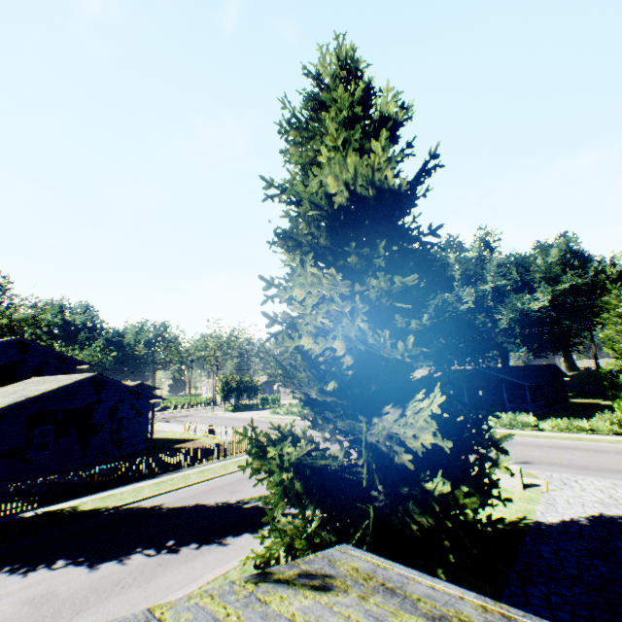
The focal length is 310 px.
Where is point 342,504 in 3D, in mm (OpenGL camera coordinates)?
(727, -4464, -7160)

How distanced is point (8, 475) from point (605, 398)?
2805 inches

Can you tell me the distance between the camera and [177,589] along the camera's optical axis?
8.76 m

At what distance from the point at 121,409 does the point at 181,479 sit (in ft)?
29.5

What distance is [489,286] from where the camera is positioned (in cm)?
3491

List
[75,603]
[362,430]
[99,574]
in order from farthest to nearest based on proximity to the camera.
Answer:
[99,574] > [75,603] > [362,430]

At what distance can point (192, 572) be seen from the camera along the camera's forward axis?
9.48 meters

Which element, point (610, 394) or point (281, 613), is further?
point (610, 394)

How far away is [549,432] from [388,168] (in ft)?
95.7

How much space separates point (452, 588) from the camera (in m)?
3.12

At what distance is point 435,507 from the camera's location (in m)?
5.88

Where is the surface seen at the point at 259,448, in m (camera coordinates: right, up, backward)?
(-1.21, -3.26, -7.38)

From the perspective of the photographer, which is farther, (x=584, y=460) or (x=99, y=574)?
(x=584, y=460)

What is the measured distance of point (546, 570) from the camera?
28.8ft

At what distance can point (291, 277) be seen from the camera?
8125 millimetres

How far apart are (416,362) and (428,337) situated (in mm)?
1062

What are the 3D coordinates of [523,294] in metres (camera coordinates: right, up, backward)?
(33.29, 2.51, -48.75)

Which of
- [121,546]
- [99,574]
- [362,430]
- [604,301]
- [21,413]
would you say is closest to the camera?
[362,430]

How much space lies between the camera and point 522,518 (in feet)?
38.8

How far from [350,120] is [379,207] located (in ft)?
9.20

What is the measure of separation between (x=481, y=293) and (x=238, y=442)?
1343 inches

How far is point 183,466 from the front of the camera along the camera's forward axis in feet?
68.7

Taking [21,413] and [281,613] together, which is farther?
[21,413]
